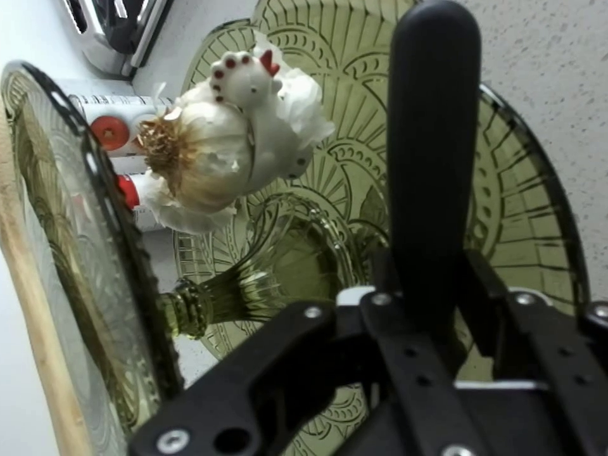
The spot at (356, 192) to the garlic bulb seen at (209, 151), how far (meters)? about 0.073m
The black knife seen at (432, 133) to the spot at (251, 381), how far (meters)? about 0.085m
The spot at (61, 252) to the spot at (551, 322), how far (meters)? about 0.180m
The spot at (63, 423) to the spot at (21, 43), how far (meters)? about 0.671m
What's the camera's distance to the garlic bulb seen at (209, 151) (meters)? about 0.201m
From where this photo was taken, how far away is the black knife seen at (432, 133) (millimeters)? about 134mm
